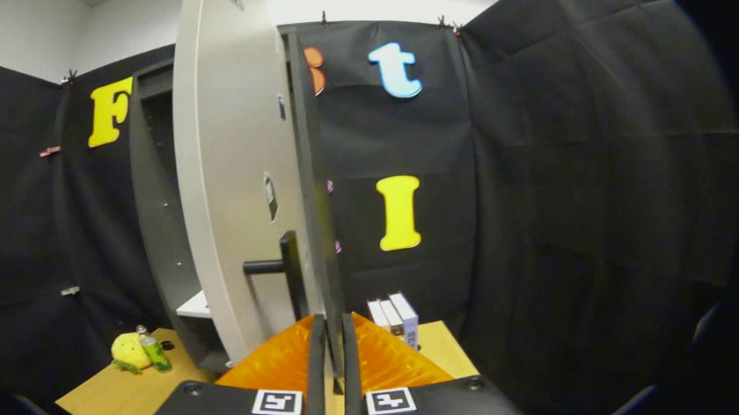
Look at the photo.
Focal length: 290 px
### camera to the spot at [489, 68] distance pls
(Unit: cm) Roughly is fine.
Maybe 96 cm.

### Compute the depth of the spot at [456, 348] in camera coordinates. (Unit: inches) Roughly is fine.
Around 30 in.

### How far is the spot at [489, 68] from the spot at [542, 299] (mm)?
approx 1020 mm

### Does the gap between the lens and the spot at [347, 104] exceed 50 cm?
Yes

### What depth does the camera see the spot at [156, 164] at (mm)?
Its depth is about 535 mm.

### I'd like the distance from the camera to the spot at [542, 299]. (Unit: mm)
Close to 861 mm.

